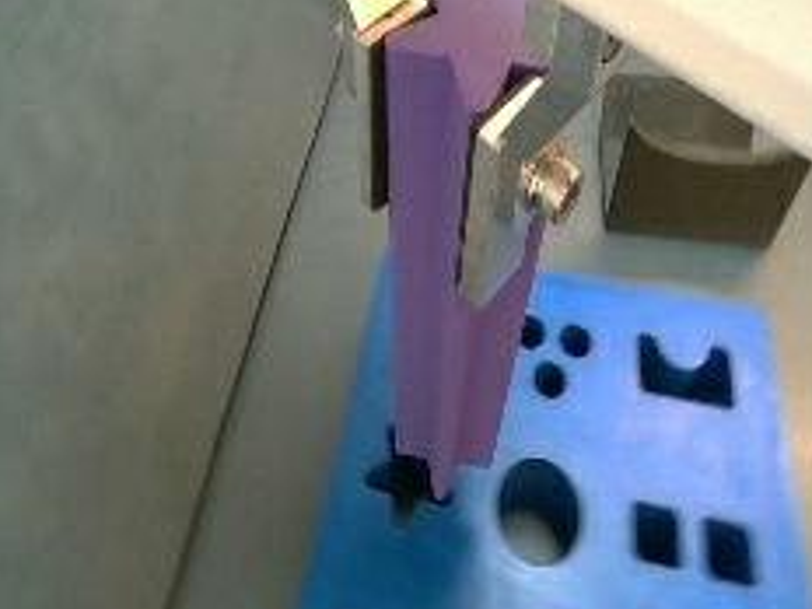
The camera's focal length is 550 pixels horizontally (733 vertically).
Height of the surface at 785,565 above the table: 5 centimetres
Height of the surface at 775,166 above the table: 5 centimetres
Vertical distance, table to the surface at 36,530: 6 centimetres
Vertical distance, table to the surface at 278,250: 0 centimetres
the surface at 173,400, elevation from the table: 3 centimetres
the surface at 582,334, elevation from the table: 5 centimetres
